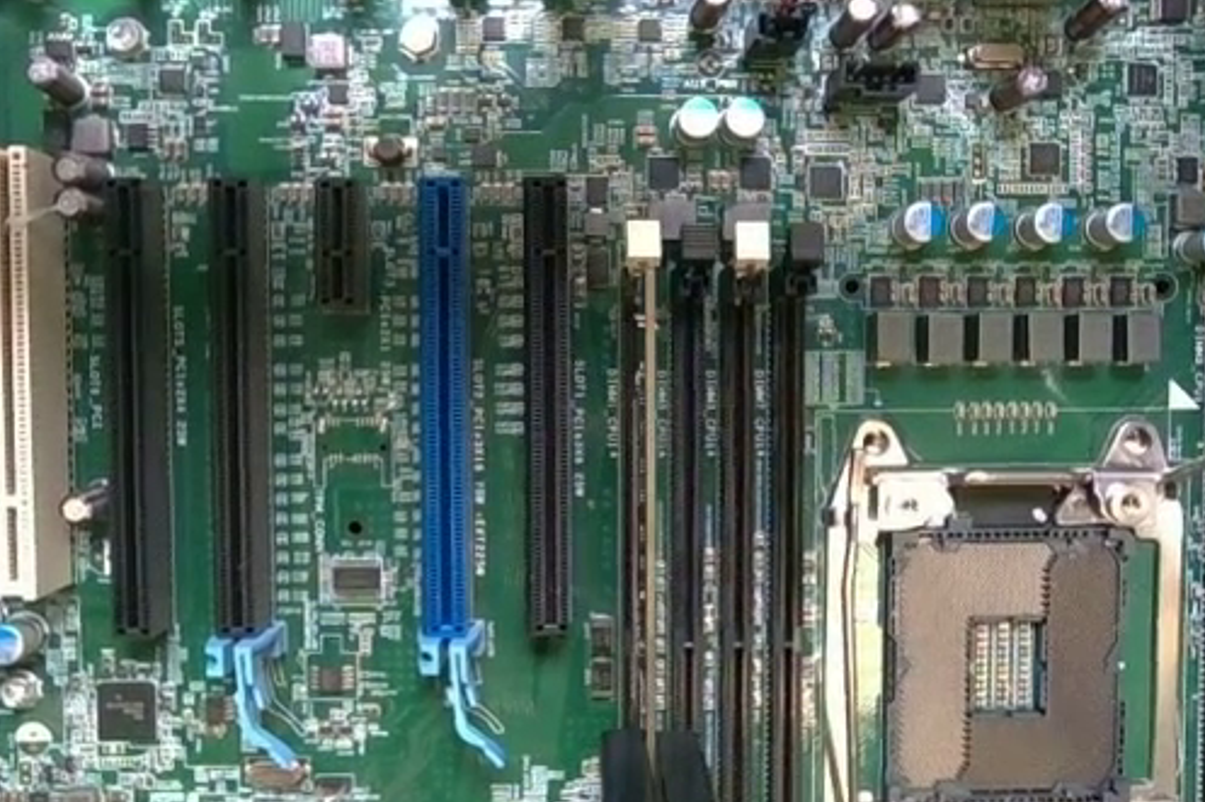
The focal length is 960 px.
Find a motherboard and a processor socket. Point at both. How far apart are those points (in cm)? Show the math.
Motherboard: at (364, 485), depth ≈ 19.8 cm
Processor socket: at (1007, 645), depth ≈ 20.1 cm
Difference in the image plane ≈ 13.9 cm
Depth difference = 20.1 − 19.8 = 0.3 cm
Straight-line distance = √(difference in the image plane² + depth difference²) = √(13.9² + 0.3²) = 13.9 cm
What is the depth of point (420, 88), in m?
0.196
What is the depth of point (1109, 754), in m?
0.203
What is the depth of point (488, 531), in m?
0.199
